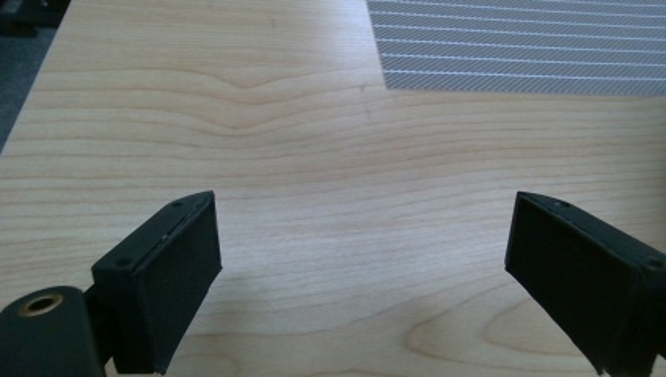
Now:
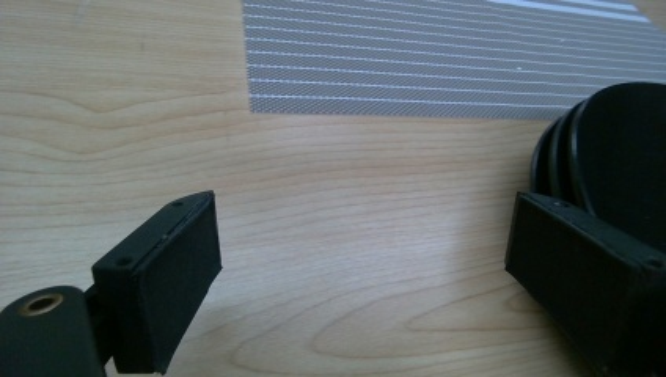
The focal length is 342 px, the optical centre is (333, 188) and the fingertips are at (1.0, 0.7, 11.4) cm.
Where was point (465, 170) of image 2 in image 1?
[624, 153]
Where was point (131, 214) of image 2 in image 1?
[288, 189]
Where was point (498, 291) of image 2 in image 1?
out of view
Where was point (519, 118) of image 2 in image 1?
out of view
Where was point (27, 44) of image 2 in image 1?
[174, 24]
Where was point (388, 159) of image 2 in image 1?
[536, 140]
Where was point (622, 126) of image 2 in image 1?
out of view
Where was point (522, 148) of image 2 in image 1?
out of view
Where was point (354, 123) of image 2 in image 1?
[494, 100]
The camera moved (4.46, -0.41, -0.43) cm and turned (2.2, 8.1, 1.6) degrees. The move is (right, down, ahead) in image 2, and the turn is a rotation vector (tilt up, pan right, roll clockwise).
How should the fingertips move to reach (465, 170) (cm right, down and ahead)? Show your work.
In image 1: (624, 153)
Lens distortion: small
With the camera's turn undone = (624, 153) rotated by (-2.2, -8.1, -1.6) degrees = (548, 162)
Shift in x = 548 - 465 = 83 px
Pixels from centre = 548 - 333 = 215 px
Depth = (focal length · move right - pixels from centre · move ahead) / shift = (342 · 4.46 - 215 · (-0.43)) / 83 = (1525.32 - (-92.45)) / 83 = 1617.77 / 83 = 19.5 cm
Right of the camera = (x - centre x) · depth / focal length = (465 - 333) · 19.5 / 342 = 7.5 cm
Down from the camera = (y - centre y) · depth / focal length = (170 - 188) · 19.5 / 342 = -1.0 cm
From the fingertips = (right, down, depth) - fingertips = (7.5, -1.0, 19.5) - (1.0, 0.7, 11.4) = (6.5, -1.7, 8.1) cm
Between the fingers? no
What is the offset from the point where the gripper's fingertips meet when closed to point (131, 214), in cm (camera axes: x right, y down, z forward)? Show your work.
In image 1: (288, 189)
Lens distortion: small
With the camera's turn undone = (288, 189) rotated by (-2.2, -8.1, -1.6) degrees = (238, 204)
Shift in x = 238 - 131 = 107 px
Pixels from centre = 238 - 333 = -95 px
Depth = (focal length · move right - pixels from centre · move ahead) / shift = (342 · 4.46 - (-95) · (-0.43)) / 107 = (1525.32 - 40.85) / 107 = 1484.47 / 107 = 13.9 cm
Right of the camera = (x - centre x) · depth / focal length = (131 - 333) · 13.9 / 342 = -8.2 cm
Down from the camera = (y - centre y) · depth / focal length = (214 - 188) · 13.9 / 342 = 1.1 cm
From the fingertips = (right, down, depth) - fingertips = (-8.2, 1.1, 13.9) - (1.0, 0.7, 11.4) = (-9.2, 0.4, 2.5) cm
Between the fingers? no
